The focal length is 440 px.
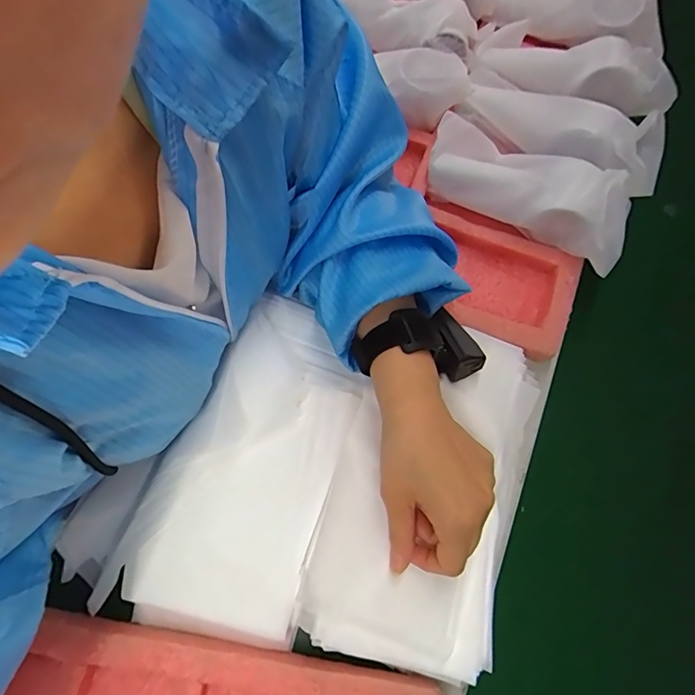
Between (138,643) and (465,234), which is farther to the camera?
(465,234)

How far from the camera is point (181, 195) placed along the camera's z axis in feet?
0.747

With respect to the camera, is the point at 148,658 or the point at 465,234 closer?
the point at 148,658

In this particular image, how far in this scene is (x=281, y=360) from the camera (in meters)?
0.359

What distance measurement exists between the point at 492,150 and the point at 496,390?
21.5cm

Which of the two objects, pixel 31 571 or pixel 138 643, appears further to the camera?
pixel 138 643

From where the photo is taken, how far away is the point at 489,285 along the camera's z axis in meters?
0.411

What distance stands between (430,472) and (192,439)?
0.593ft

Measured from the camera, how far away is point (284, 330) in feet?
1.228

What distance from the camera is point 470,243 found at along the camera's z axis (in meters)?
0.414

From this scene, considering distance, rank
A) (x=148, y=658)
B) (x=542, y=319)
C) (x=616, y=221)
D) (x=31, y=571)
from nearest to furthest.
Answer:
(x=31, y=571), (x=148, y=658), (x=616, y=221), (x=542, y=319)

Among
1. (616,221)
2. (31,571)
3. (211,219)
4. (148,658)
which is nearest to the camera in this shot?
(211,219)

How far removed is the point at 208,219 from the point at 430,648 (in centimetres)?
32.1

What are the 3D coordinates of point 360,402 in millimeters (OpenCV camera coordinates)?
(10, 44, 354)

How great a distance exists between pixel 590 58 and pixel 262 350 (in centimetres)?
37.6

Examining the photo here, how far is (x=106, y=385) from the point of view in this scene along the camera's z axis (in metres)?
0.228

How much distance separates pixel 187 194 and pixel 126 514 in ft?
0.901

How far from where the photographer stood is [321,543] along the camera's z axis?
0.318 m

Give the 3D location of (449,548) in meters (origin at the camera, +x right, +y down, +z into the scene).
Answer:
(0.068, 0.133, 0.291)

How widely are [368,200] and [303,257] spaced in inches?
2.69

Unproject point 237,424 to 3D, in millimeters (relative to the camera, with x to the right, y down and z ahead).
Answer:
(-85, 60, 340)

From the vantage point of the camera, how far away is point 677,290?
0.499 m

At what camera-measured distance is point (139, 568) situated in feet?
1.039
